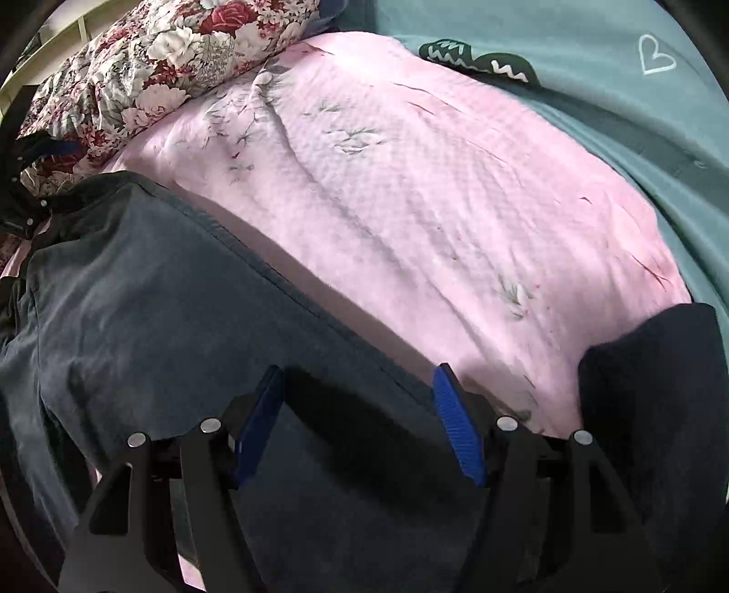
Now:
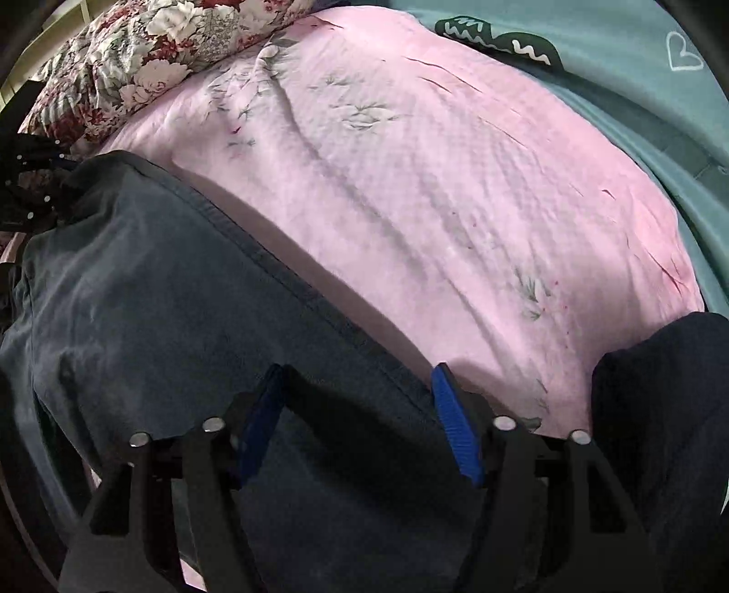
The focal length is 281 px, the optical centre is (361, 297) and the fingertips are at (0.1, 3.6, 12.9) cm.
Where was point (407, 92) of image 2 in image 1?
[394, 117]
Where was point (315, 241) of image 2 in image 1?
[313, 257]
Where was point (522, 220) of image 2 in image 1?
[503, 230]
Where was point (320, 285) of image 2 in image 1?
[319, 296]
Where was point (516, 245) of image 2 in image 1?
[498, 254]
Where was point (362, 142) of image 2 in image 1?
[354, 165]
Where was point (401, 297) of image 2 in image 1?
[393, 305]
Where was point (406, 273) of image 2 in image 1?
[397, 283]
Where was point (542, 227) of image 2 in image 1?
[522, 236]
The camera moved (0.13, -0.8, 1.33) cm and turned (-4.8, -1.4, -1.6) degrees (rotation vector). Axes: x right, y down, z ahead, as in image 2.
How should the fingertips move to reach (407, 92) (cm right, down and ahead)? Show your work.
Same point in image 1: (394, 117)
Lens distortion: too large to triangulate
Depth ≈ 19.3 cm
Right of the camera ≈ 3.9 cm
Down from the camera ≈ -17.7 cm
From the fingertips = (right, down, depth) − fingertips = (3.9, -17.7, 19.3) − (0.1, 3.6, 12.9) = (3.8, -21.3, 6.4) cm
Between the fingers? no
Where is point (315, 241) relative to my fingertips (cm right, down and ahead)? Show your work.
Same point in image 1: (313, 257)
Lens distortion: small
Without the rotation = (313, 257) rotated by (4.8, 1.4, 1.6) degrees = (321, 232)
Shift in y = 232 − 241 = -9 px, too small to triangulate
Depth ≈ 14.7 cm
Right of the camera = (x − centre x) × depth ÷ focal length = (315 − 361) × 14.7 ÷ 281 = -2.4 cm
Down from the camera = (y − centre y) × depth ÷ focal length = (241 − 297) × 14.7 ÷ 281 = -2.9 cm
From the fingertips = (right, down, depth) − fingertips = (-2.4, -2.9, 14.7) − (0.1, 3.6, 12.9) = (-2.5, -6.5, 1.8) cm
Between the fingers? no
